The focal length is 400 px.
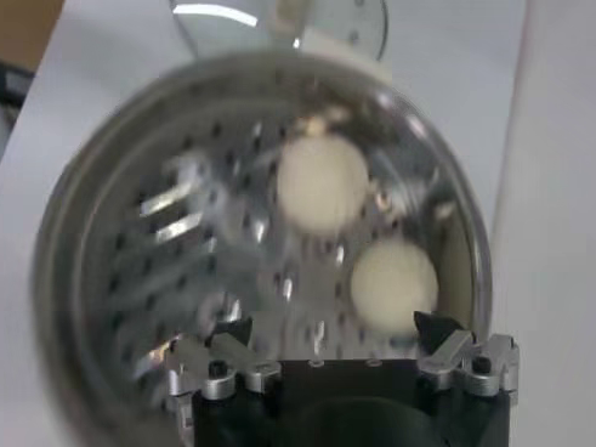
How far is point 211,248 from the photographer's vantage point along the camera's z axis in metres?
0.308

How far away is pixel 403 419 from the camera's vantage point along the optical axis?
127mm

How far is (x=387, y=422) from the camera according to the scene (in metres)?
0.126

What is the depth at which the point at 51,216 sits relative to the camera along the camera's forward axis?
219 millimetres

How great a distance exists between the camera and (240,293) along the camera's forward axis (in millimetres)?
310

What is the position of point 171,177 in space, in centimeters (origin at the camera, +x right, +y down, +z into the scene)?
(-9.5, -3.4, 30.6)

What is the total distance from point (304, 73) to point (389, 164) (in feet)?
0.353

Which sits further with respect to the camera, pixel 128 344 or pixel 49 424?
pixel 49 424

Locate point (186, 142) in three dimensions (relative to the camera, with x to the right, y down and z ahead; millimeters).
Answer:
(-85, -62, 311)

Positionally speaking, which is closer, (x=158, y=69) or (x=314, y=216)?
(x=314, y=216)

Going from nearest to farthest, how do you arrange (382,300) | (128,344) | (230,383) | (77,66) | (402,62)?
(230,383) → (128,344) → (382,300) → (77,66) → (402,62)

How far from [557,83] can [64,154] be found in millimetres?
641

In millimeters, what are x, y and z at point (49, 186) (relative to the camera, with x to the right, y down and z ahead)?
(-254, -38, 419)

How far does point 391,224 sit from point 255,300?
0.134m

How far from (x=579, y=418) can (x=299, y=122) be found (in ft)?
1.317

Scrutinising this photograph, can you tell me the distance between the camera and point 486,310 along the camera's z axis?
0.991ft

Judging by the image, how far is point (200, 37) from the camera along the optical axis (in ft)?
1.579

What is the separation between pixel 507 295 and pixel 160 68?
0.519 meters

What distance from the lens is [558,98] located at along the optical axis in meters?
0.546

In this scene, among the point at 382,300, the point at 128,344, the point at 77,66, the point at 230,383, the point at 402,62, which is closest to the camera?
the point at 230,383

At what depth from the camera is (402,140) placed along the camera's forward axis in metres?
0.311

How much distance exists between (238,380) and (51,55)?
44.2cm

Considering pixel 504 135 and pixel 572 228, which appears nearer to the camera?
pixel 572 228
